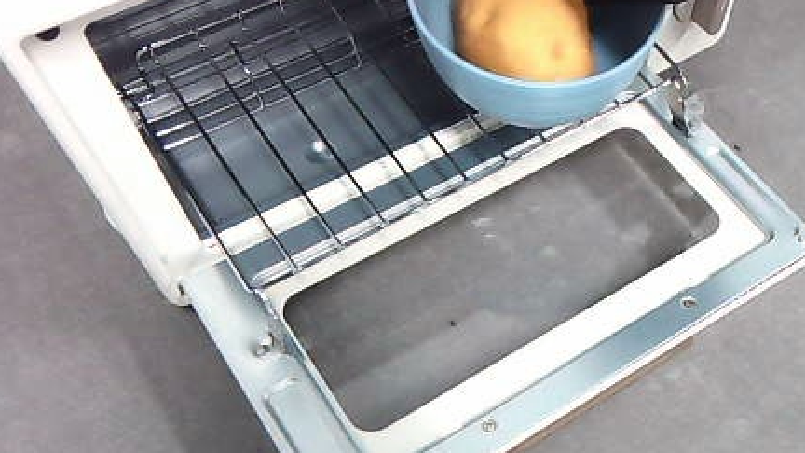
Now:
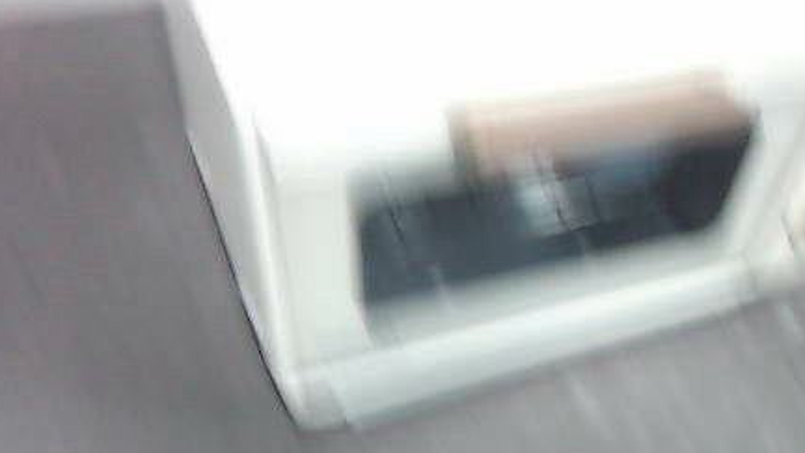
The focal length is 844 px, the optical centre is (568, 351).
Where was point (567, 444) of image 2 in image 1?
[479, 289]
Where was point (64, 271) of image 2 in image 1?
out of view
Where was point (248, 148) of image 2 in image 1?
[12, 64]
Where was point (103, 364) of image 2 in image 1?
out of view
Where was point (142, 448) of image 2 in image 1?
[49, 379]
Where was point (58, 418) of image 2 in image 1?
out of view
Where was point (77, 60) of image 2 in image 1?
out of view
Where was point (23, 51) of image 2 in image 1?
out of view
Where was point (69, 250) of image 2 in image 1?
out of view
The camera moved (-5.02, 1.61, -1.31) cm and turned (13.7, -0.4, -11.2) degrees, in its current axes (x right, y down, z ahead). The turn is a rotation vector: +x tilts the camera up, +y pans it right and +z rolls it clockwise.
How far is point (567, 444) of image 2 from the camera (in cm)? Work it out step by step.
In image 1: (479, 289)
Lens distortion: small
With the camera's turn undone = (479, 289) rotated by (-13.7, 0.4, 11.2) degrees = (478, 475)
Shift in x = 478 - 567 = -89 px
Pixels from centre = 478 - 568 = -90 px
Depth = (focal length × move right - pixels from centre × move ahead) / shift = (844 × (-5.02) - (-90) × (-1.31)) / (-89) = (-4236.88 - 117.9) / (-89) = -4354.78 / (-89) = 48.9 cm
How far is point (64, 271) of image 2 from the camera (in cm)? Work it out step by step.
In image 1: out of view, so can't triangulate
Estimated depth ≈ 51.4 cm
